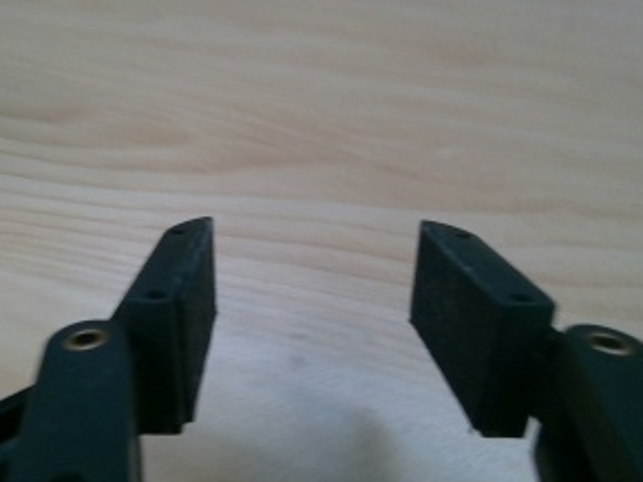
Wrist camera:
<question>So how far away from us is point (283, 23) in this picture? In cm, please. Leave out the unit.</question>
<answer>29.0</answer>
<question>So how far away from us is point (332, 301) in this picture? In cm, please. Leave out the unit.</question>
<answer>16.6</answer>
<question>So how far away from us is point (140, 124) in this picture? In cm, please. Leave out the unit.</question>
<answer>21.8</answer>
<question>So how far away from us is point (546, 5) in this picture? In cm, please. Leave out the unit.</question>
<answer>32.7</answer>
<question>So how far away from us is point (222, 191) in this picture? In cm, please. Leave out the unit.</question>
<answer>19.5</answer>
<question>So how far away from us is point (43, 32) in this picture? In cm, please. Leave out the unit.</question>
<answer>26.6</answer>
<question>distance from camera to point (496, 317)? In cm, please. Leave out the unit.</question>
<answer>7.7</answer>
<question>What is the direct line distance between point (496, 317) and point (283, 23)? In cm, please. Leave out the unit.</question>
<answer>26.2</answer>
